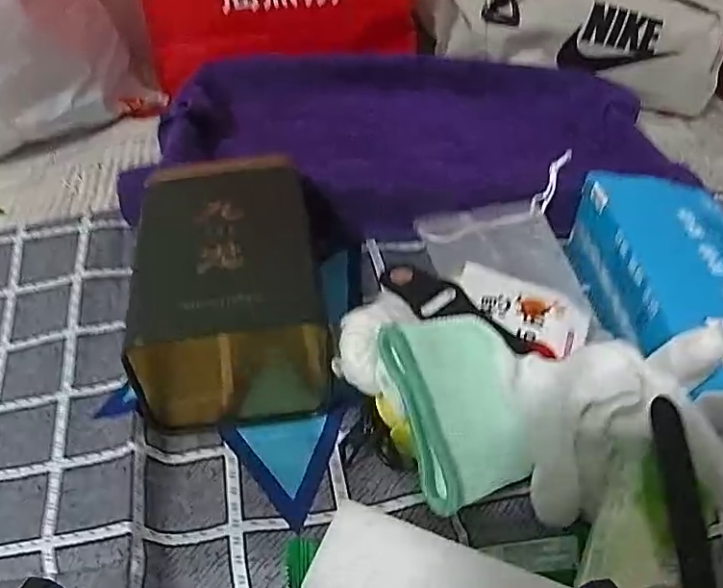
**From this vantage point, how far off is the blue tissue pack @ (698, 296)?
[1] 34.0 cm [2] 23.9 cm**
[2] 23.9 cm

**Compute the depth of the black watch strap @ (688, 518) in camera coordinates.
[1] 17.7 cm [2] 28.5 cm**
[1] 17.7 cm

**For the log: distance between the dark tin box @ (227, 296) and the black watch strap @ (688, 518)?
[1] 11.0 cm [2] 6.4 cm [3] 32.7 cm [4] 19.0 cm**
[4] 19.0 cm

